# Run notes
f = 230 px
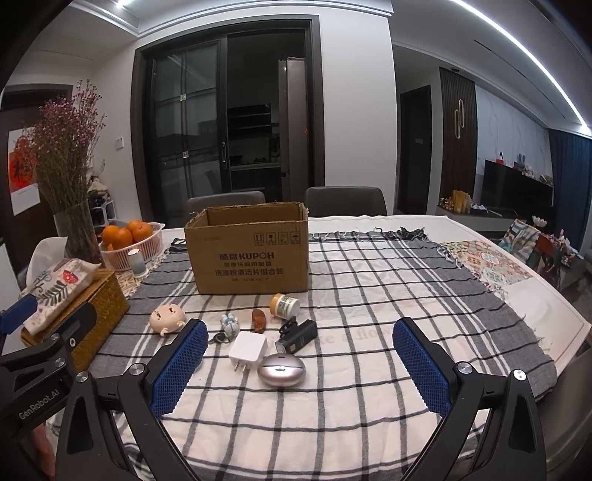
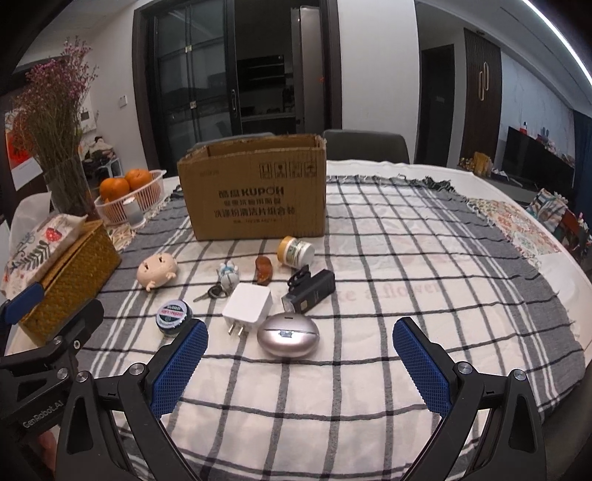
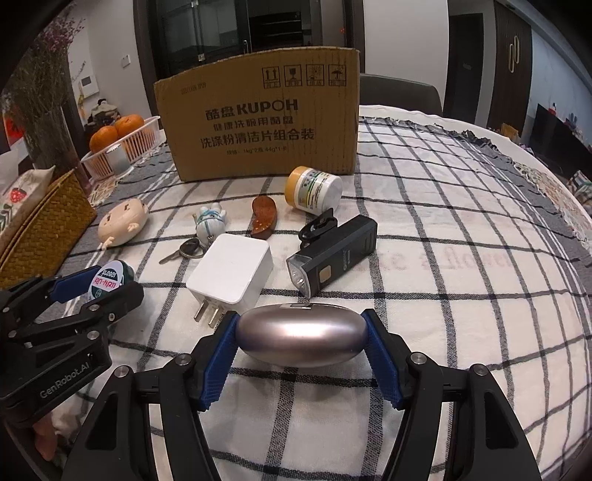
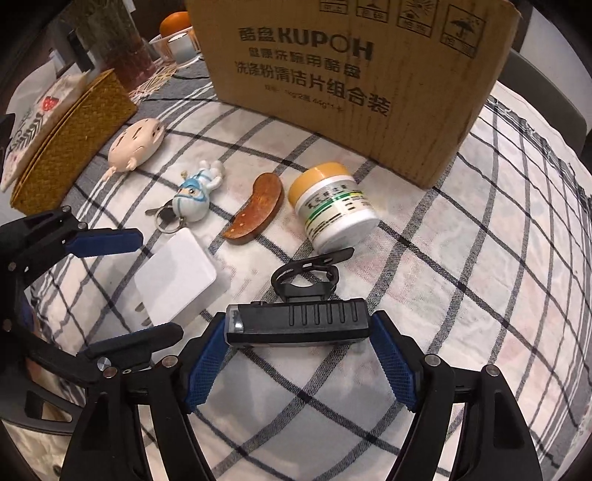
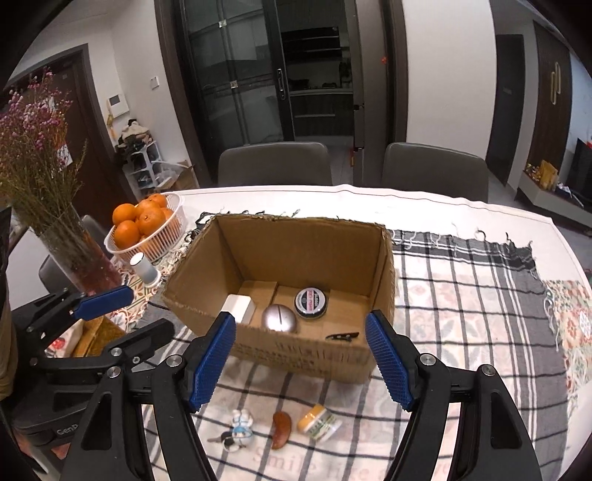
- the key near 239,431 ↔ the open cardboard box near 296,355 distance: 5.4 in
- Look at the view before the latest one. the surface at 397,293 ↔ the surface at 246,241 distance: 3.9 in
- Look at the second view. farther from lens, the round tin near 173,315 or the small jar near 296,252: the small jar
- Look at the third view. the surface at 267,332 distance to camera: 3.6 in
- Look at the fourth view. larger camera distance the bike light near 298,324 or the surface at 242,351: the surface at 242,351
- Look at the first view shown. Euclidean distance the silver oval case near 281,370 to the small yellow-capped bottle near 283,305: 4.9 in
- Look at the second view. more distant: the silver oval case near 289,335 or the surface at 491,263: the surface at 491,263
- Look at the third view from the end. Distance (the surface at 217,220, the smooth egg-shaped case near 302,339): 5.2 in
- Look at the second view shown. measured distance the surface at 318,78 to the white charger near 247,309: 70.9 in
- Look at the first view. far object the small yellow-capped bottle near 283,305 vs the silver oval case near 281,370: the small yellow-capped bottle
